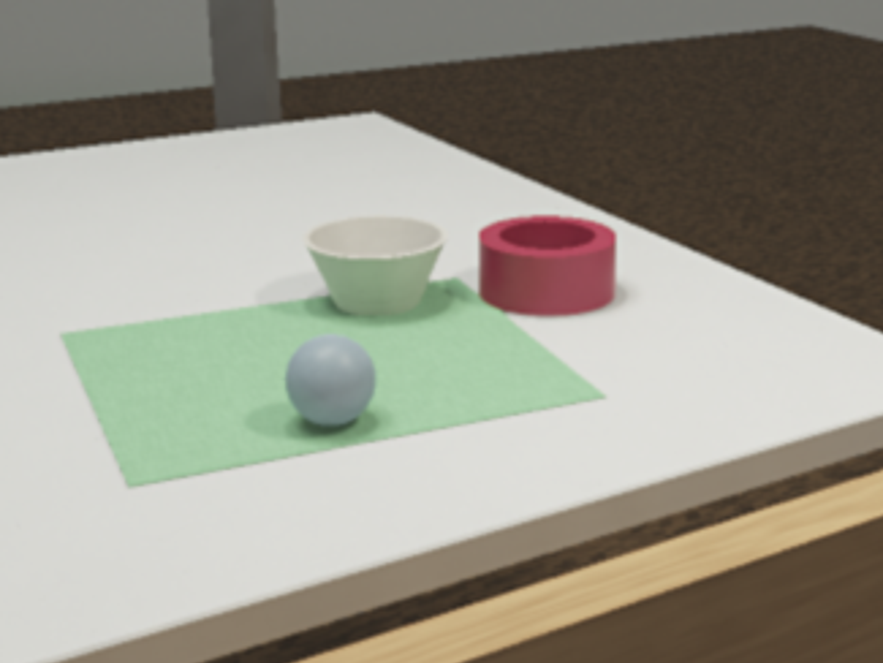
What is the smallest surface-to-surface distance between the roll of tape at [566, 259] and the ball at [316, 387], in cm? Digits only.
19.7
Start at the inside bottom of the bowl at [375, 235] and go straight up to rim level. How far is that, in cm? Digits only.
5.0
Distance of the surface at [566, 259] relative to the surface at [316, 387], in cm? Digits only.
26.8
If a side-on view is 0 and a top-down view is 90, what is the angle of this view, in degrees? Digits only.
21
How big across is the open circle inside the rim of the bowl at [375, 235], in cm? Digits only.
10.0
